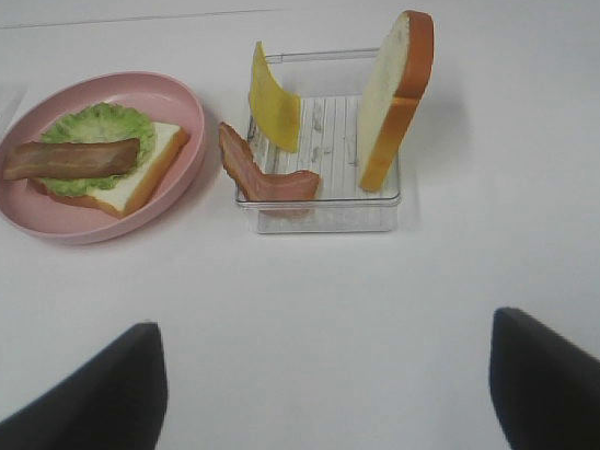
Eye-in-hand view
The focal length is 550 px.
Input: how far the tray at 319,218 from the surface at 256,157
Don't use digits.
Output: eighty-nine millimetres
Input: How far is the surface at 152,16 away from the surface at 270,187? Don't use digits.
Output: three hundred fifty-nine millimetres
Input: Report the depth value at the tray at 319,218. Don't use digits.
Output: four hundred forty-six millimetres
